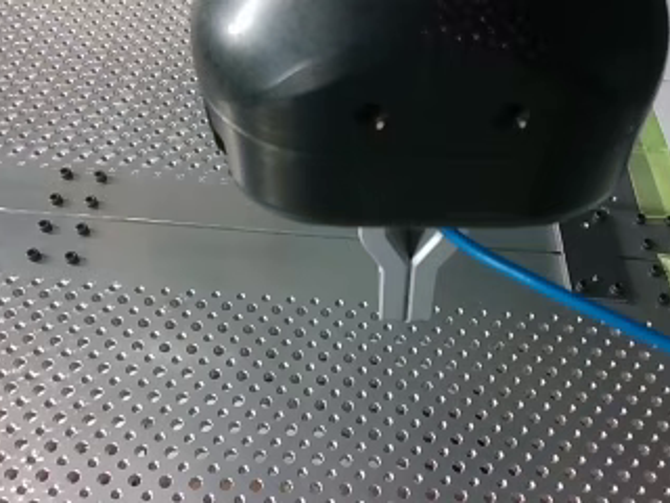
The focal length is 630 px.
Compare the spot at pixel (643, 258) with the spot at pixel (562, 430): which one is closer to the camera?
The spot at pixel (562, 430).
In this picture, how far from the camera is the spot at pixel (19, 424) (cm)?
Roughly 44.5 centimetres.
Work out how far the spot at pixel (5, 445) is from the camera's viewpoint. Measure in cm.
Roughly 43.6 centimetres.
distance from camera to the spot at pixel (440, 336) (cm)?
Roughly 50.5 centimetres.
